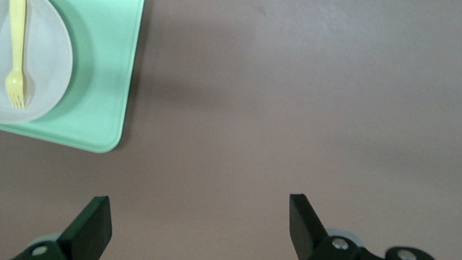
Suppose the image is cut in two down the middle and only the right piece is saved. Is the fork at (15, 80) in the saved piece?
No.
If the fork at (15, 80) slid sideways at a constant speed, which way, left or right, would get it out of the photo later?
Right.
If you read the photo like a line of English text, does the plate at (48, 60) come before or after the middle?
Before.
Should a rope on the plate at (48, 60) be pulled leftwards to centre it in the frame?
No.
